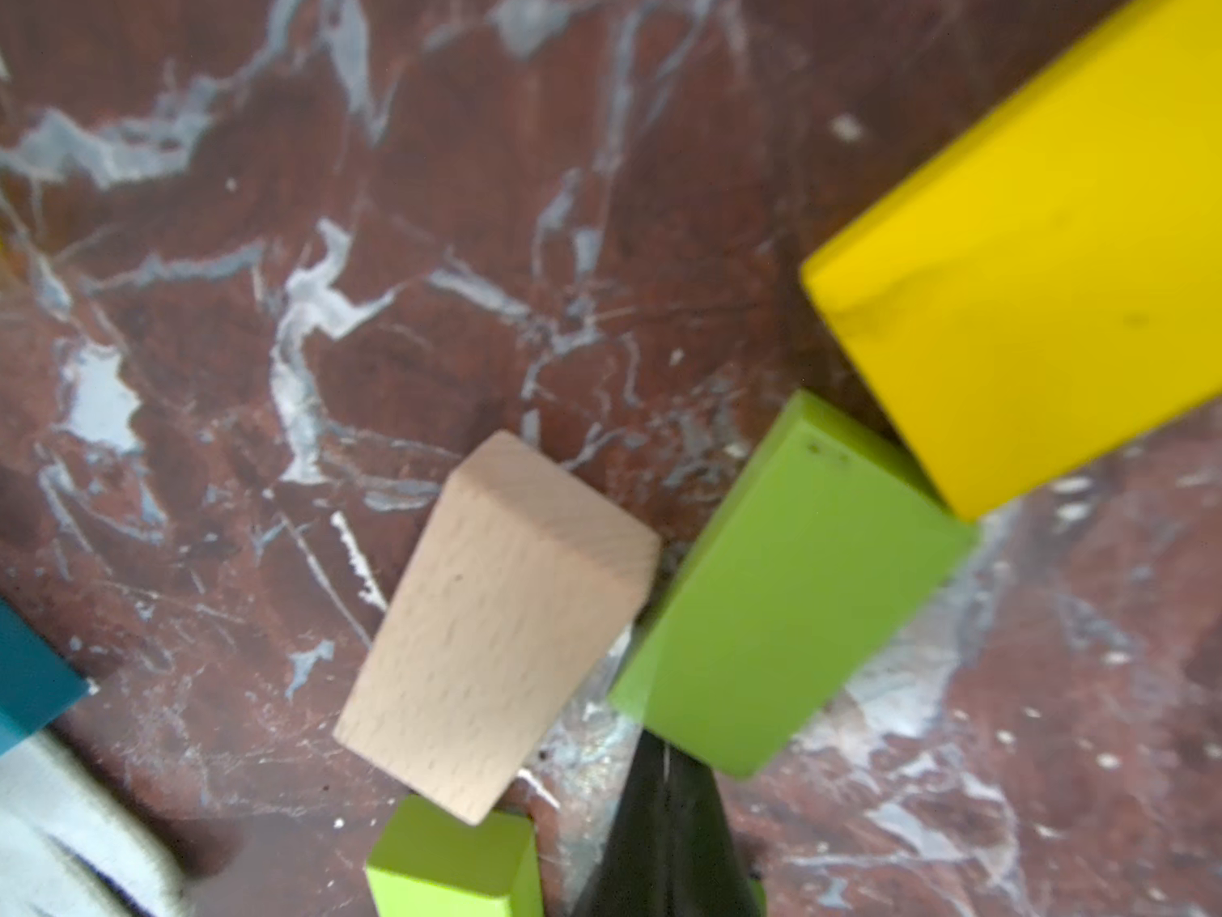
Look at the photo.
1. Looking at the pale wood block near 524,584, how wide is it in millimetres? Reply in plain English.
That'd be about 28 mm.
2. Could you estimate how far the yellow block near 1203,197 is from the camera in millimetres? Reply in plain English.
Somewhere near 44 mm.
